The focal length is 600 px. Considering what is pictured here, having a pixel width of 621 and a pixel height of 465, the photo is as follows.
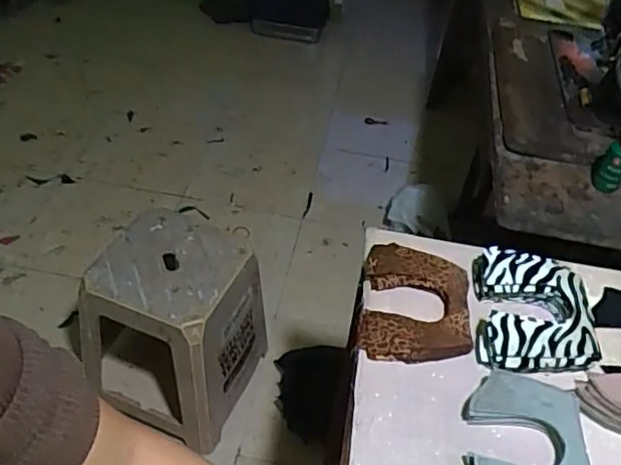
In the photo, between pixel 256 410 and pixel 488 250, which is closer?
pixel 488 250

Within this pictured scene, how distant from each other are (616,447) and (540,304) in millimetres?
183

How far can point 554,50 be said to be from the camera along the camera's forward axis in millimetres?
1206

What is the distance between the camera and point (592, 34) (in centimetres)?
122.4

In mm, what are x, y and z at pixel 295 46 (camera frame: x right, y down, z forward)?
(-68, -840, 2705)

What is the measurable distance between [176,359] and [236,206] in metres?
0.805

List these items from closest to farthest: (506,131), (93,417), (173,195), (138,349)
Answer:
(93,417)
(506,131)
(138,349)
(173,195)

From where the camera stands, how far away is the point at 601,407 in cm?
64.6

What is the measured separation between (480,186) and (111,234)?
1.073 metres

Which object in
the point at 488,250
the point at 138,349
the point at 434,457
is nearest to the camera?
the point at 434,457

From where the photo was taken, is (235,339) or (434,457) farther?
(235,339)

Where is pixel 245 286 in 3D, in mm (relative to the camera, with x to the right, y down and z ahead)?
(-137, 114, 1259)

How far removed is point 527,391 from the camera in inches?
25.69

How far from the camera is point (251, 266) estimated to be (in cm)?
125.9

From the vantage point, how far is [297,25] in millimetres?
2696

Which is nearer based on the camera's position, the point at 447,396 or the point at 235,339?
the point at 447,396

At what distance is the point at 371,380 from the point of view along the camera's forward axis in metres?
0.669

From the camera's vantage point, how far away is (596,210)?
911 millimetres

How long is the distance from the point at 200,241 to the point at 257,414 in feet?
1.410

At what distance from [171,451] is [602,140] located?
89.3cm

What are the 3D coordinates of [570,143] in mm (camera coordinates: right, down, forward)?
(423, -145, 976)

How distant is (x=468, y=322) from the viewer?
0.722 m

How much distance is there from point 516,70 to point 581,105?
0.537 ft
